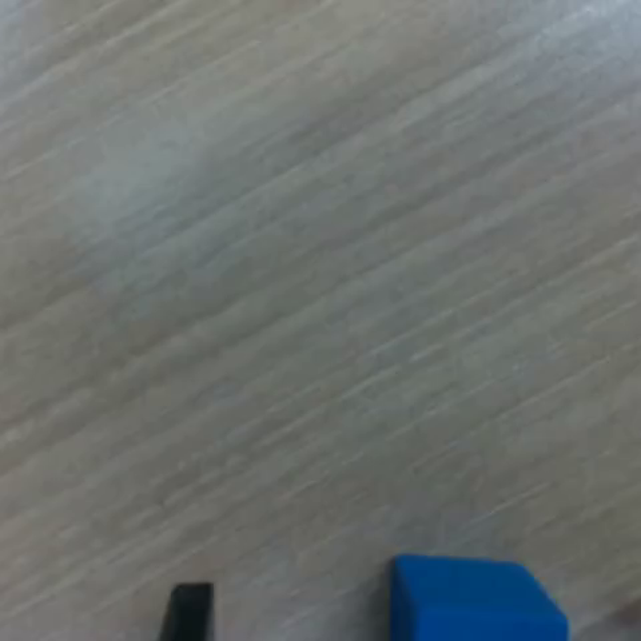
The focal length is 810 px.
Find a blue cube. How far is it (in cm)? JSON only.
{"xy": [445, 600], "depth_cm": 13.8}
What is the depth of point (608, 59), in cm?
15.3
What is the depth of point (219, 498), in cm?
15.8
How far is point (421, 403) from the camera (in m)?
0.157
